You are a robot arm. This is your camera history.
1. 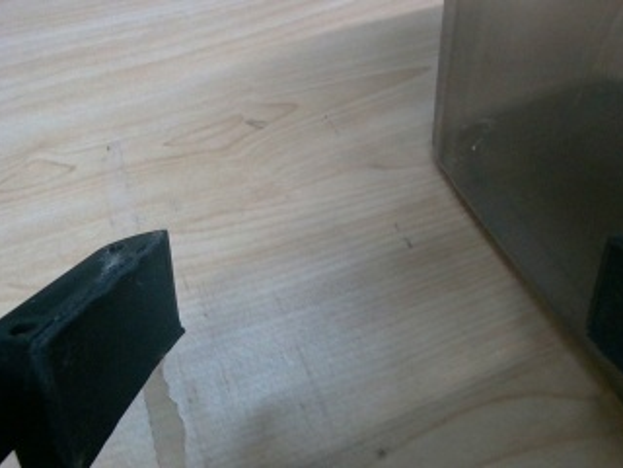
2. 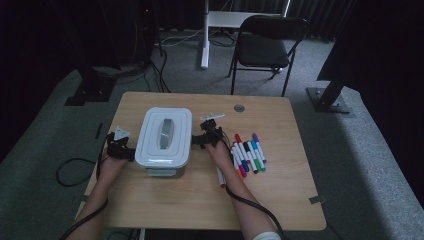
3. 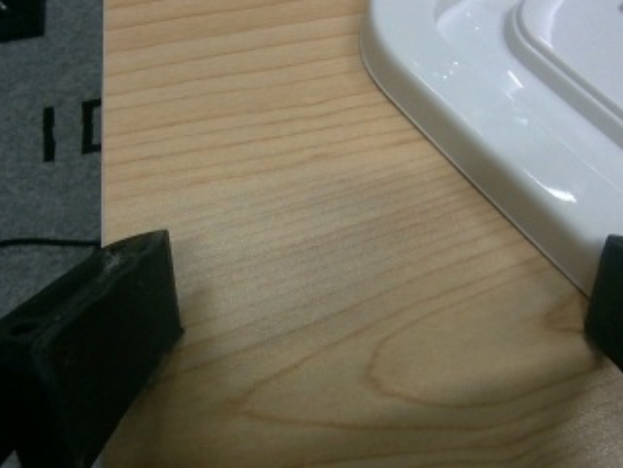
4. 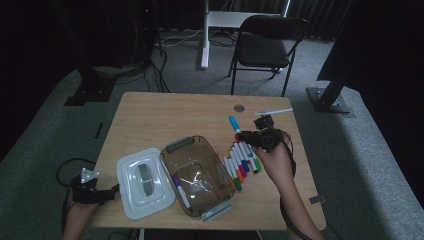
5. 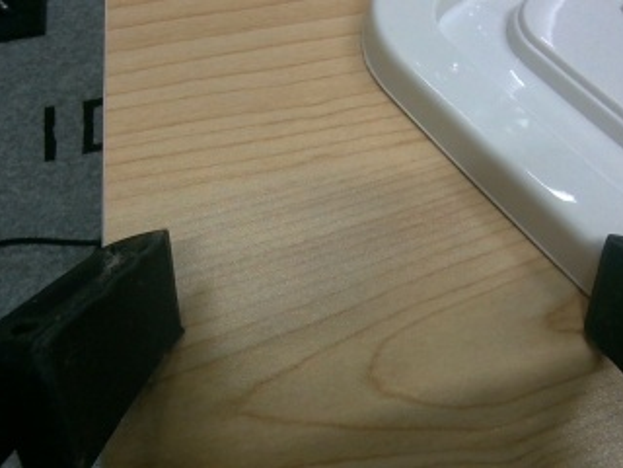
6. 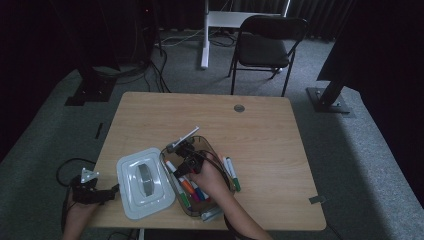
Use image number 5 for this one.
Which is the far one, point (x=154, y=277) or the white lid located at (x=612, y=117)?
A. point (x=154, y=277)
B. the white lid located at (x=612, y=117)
B.
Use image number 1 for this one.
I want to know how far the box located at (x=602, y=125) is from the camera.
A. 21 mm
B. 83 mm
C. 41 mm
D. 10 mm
B.
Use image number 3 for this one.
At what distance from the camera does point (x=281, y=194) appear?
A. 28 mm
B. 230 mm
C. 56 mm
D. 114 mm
D.
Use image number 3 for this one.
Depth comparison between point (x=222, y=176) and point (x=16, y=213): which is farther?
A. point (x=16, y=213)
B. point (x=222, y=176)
A.
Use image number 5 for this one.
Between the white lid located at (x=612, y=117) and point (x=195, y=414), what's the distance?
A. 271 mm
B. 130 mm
B.
